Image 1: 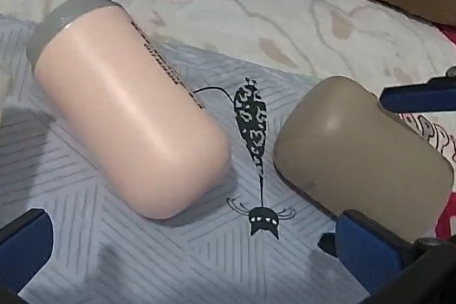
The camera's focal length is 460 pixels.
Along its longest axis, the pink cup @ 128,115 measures 121 millimeters.
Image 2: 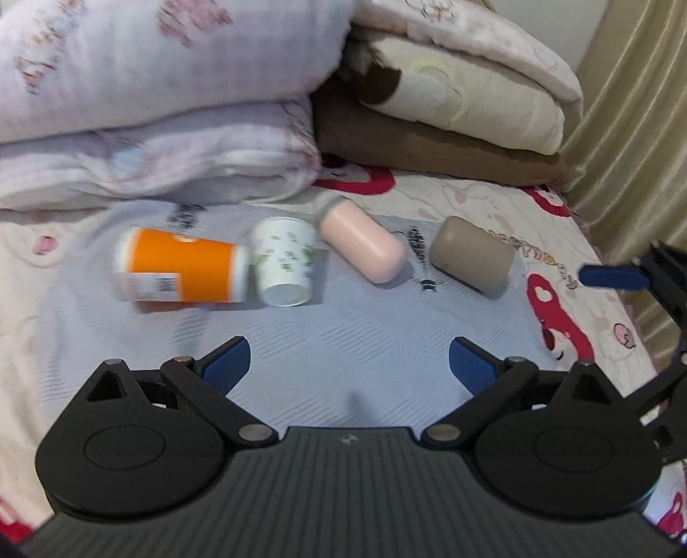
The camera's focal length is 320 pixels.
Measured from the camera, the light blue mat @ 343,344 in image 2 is 338 millimeters away.
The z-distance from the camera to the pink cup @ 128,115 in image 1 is 213 millimeters.
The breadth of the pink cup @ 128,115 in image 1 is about 61 millimeters.
